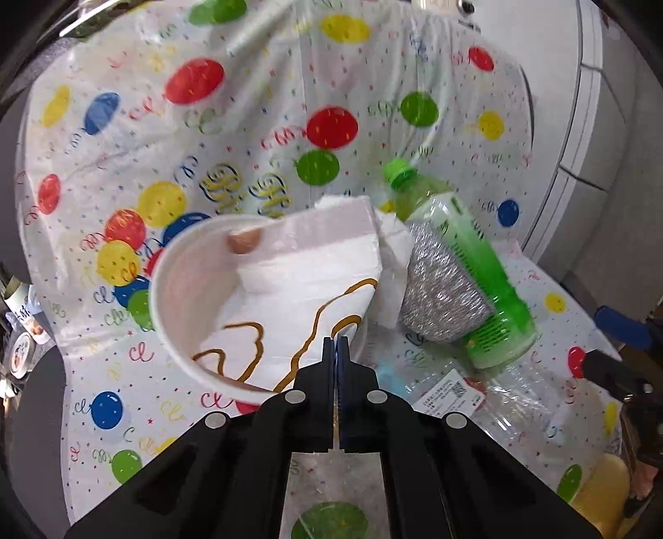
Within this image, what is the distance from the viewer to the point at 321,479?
0.13 m

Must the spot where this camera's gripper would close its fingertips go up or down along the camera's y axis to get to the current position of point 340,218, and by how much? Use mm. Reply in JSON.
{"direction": "up", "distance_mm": 79}

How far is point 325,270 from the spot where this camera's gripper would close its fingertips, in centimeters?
6.4

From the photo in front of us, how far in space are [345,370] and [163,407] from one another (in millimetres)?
183

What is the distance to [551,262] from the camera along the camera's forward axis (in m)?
0.51

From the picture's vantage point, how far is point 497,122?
0.24 m

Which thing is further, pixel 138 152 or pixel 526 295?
pixel 526 295

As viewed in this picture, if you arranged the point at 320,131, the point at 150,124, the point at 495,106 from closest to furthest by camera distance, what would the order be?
the point at 150,124, the point at 320,131, the point at 495,106

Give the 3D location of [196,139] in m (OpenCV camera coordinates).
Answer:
(-0.106, -0.110, 0.154)

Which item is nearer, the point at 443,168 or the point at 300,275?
the point at 300,275

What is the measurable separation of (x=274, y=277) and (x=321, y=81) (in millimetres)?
175

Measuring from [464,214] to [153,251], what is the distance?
0.27 m

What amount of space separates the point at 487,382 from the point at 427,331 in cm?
8.6

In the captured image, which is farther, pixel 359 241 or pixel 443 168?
pixel 443 168

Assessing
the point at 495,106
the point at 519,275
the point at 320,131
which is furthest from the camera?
the point at 519,275

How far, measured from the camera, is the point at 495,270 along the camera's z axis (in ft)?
0.57

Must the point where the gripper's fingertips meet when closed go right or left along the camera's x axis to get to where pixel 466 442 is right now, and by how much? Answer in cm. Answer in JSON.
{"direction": "right", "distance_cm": 3.7}

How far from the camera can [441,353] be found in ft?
0.72

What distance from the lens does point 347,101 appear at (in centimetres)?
18.7

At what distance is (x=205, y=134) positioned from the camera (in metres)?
0.15

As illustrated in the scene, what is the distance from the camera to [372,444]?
0.06 metres

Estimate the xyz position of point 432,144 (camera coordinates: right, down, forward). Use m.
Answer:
(0.110, -0.152, 0.239)

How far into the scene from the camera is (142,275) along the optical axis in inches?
7.47

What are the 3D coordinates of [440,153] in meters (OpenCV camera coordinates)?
(0.121, -0.146, 0.246)

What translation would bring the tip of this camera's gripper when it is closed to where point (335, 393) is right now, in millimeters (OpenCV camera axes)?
(1, 5, -44)

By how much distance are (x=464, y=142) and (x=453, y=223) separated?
0.487 feet
